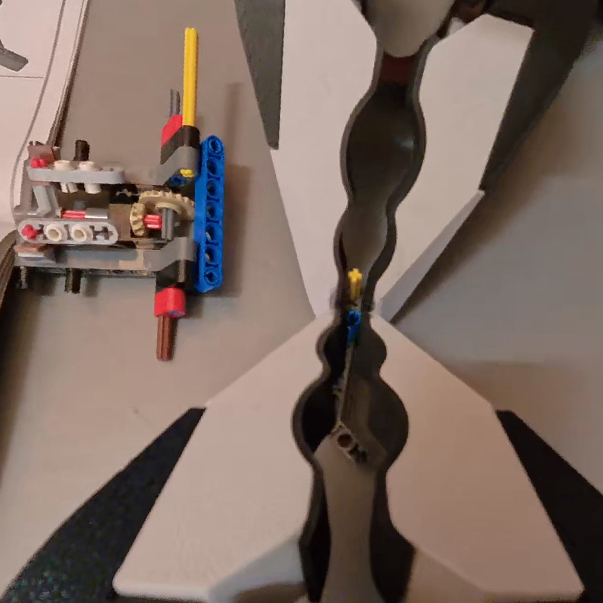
Distance of the yellow axle at (354, 279) from the lens?
A) 50.9 cm
B) 28.7 cm
C) 9.2 cm
D) 16.2 cm
=> D)
Which one's further back, the spot at (413, 95) or the spot at (221, 359)?
A) the spot at (413, 95)
B) the spot at (221, 359)
=> B)
Depth of the dark grey beam at (348, 409) from the viewer?
A) 9.8 cm
B) 16.7 cm
=> B)
How far is the spot at (327, 404) from where the picture was taken?
A) 15.4 cm
B) 22.3 cm
C) 10.7 cm
=> C)
From the dark grey beam at (348, 409), how far is the spot at (221, 359)?
A) 9.6 cm
B) 18.6 cm
C) 5.0 cm
=> C)
What distance is there between the spot at (271, 175) and the yellow axle at (354, 279)?
A) 14.7 cm
B) 6.9 cm
=> B)
